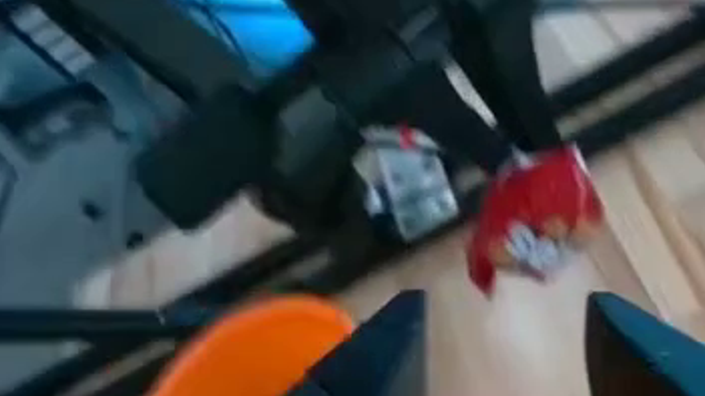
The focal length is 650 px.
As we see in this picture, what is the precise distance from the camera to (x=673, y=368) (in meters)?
0.071

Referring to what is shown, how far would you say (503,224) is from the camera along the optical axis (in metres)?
0.192

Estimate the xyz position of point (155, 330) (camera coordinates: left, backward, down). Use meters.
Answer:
(0.154, -0.548, 0.106)

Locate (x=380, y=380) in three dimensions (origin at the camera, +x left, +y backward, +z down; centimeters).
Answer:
(-0.3, -7.2, 2.0)

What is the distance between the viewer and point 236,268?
0.617 metres

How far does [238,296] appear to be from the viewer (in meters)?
0.596

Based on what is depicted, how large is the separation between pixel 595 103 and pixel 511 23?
35.3 cm

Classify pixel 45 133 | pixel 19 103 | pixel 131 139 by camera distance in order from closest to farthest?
pixel 19 103
pixel 45 133
pixel 131 139

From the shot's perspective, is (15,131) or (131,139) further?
(131,139)

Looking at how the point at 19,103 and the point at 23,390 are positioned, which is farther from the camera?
the point at 19,103

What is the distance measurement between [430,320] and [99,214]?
226.0 centimetres

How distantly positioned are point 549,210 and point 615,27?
43.6 centimetres

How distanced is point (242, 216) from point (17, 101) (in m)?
1.520

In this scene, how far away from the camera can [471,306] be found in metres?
0.471

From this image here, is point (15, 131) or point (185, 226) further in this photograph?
point (15, 131)

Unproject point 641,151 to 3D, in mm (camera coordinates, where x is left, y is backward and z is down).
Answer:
(-217, -464, -35)

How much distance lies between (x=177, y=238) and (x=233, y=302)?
6.56 inches

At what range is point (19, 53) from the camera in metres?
1.819

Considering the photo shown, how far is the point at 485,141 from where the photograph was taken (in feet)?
0.668

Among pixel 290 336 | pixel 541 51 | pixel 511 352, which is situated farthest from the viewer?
pixel 541 51

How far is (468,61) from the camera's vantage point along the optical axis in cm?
21.0

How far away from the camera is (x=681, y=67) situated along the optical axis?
0.480m

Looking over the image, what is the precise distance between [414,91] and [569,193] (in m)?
0.054
